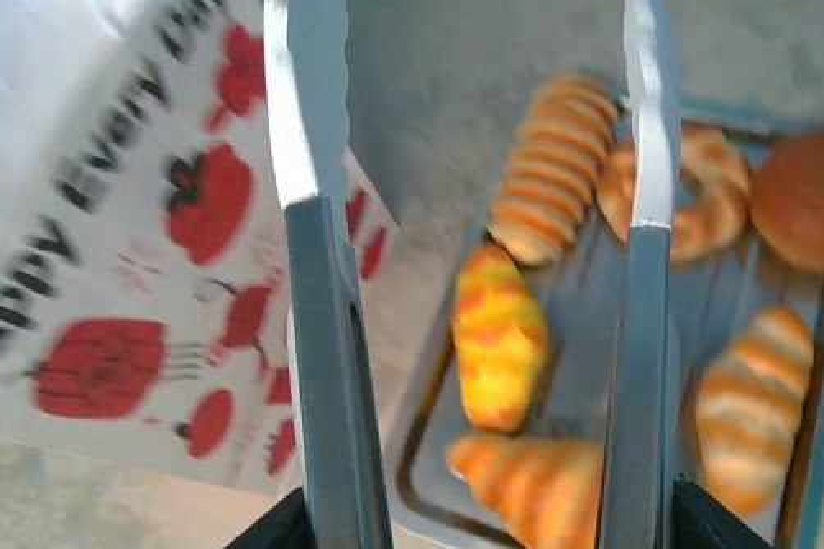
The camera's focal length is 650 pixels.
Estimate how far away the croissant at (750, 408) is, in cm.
35.8
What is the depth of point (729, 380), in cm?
37.9
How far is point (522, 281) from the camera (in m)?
0.431
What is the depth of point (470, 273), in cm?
43.2
